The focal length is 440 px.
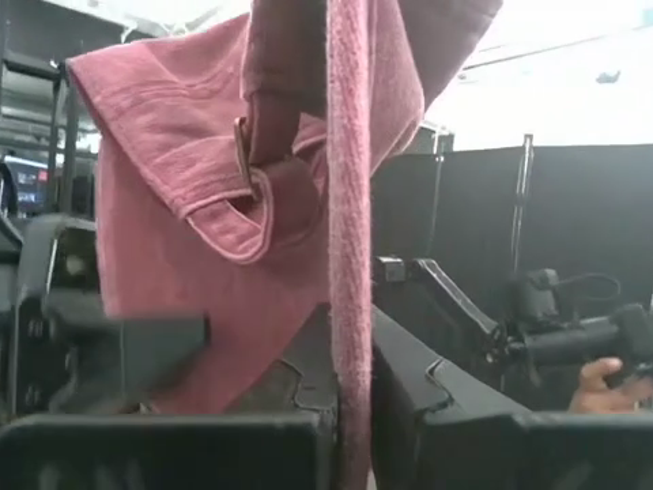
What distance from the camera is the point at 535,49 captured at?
2165 mm

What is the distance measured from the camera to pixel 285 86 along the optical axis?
12.9 cm

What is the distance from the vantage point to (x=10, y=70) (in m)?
3.518

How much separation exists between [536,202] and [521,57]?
78.7 centimetres

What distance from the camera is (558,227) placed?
1.843 meters

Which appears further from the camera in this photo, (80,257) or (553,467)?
(80,257)

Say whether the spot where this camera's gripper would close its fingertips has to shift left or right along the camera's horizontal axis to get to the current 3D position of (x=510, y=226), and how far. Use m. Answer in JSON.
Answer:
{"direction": "right", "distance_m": 0.815}

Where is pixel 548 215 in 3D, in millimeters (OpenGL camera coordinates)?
(924, 121, -1871)

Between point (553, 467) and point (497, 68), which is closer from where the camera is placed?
point (553, 467)

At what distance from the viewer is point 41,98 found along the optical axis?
3.650 meters

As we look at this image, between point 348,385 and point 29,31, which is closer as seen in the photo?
point 348,385

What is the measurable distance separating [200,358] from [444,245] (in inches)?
87.53

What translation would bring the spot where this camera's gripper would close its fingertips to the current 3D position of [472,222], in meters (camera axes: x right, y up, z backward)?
(0.694, 0.127, -2.042)

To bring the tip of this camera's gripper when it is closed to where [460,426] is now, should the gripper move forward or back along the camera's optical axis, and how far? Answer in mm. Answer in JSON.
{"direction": "back", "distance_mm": 59}

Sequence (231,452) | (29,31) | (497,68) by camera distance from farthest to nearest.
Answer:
(29,31), (497,68), (231,452)

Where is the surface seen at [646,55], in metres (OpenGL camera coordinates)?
(1.266, 0.751, -1.790)

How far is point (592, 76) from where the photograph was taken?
192.7 cm

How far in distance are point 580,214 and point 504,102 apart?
2.322ft

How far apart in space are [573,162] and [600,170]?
108 millimetres

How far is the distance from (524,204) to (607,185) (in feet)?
1.061

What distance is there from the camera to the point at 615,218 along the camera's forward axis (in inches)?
66.47

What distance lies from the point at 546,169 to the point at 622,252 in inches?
17.41

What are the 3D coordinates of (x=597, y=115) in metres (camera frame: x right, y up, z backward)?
(1.129, 0.542, -1.877)

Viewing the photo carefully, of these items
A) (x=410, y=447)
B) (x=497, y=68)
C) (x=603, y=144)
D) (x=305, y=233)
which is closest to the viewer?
(x=410, y=447)

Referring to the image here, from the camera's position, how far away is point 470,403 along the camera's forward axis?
6.1 centimetres

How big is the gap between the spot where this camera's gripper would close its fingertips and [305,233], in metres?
0.042

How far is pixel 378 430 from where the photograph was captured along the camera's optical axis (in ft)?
0.260
